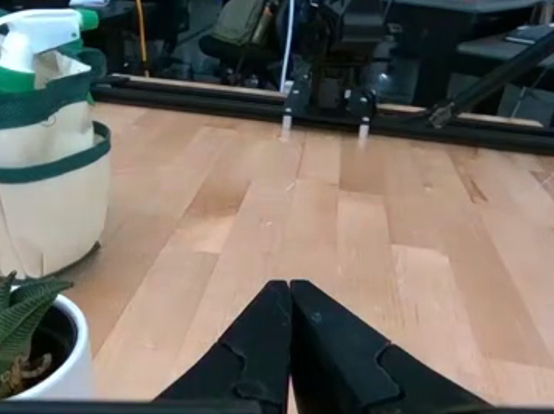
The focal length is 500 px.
If this photo were placed immediately to the right of another photo, would the bottle seen at column 42, row 30 be closer to the join than to this photo's outer edge?
Yes
Suppose the bottle seen at column 42, row 30 gets flicked horizontally so it leaves the picture as soon as possible. Does it go left or right?
Left
